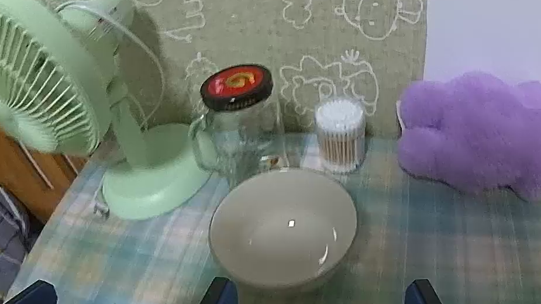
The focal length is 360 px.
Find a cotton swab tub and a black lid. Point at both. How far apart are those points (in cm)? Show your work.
Cotton swab tub: at (339, 133), depth ≈ 38.5 cm
Black lid: at (236, 84), depth ≈ 32.6 cm
Gap in the image plane ≈ 10.7 cm
Depth gap = 38.5 - 32.6 = 5.9 cm
Straight-line distance = sqrt(gap in the image plane^2 + depth gap^2) = sqrt(10.7^2 + 5.9^2) = 12.2 cm
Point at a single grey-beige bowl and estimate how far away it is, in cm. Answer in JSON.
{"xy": [284, 231], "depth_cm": 34.6}
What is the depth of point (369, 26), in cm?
37.1
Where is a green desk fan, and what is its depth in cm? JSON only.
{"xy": [31, 82], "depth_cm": 21.4}
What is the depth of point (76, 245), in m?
0.388
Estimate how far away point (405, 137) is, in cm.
39.7
